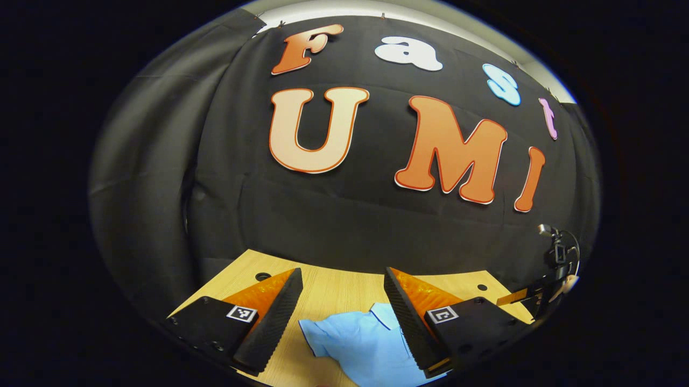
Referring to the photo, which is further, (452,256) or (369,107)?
(452,256)

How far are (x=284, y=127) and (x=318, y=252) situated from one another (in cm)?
48.6

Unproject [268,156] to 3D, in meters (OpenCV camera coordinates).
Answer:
(-0.250, -0.150, 0.508)

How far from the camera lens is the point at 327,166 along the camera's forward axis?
48.3cm

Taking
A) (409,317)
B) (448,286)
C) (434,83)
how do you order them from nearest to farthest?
1. (409,317)
2. (434,83)
3. (448,286)

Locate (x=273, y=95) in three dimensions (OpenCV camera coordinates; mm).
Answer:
(-248, -400, 459)

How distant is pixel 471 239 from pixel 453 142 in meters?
0.40

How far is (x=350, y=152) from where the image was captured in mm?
464

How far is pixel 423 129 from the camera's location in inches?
16.26

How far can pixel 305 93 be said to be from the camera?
444 mm

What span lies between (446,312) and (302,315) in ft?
1.41

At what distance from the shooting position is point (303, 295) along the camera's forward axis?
1.380 ft

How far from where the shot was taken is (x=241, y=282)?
1.290ft

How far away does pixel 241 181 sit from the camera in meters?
0.53

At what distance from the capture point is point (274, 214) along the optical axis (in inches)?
21.48

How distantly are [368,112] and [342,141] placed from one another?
0.411 ft

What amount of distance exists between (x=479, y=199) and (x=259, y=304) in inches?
24.40

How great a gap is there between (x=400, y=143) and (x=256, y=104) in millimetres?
515

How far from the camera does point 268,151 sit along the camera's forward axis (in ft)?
1.65

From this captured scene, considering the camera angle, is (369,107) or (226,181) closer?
(369,107)

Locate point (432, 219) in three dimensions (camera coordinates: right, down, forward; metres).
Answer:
(0.270, 0.076, 0.479)

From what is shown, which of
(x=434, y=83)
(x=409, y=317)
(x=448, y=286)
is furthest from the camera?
(x=448, y=286)
